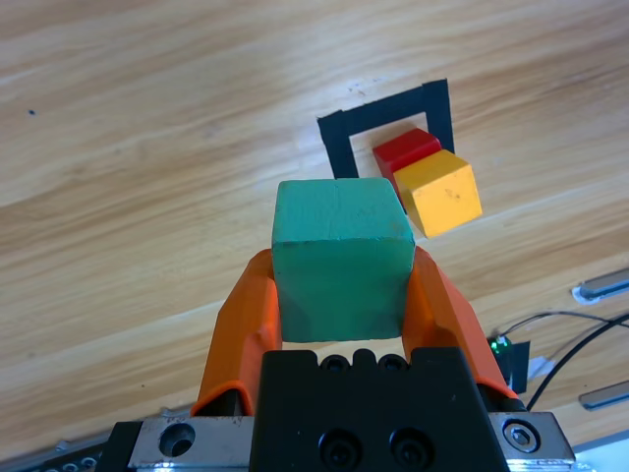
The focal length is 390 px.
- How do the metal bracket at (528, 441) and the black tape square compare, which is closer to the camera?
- the metal bracket
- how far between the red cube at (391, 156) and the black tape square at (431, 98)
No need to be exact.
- 62 millimetres
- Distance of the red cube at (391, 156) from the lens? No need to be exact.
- 279 millimetres
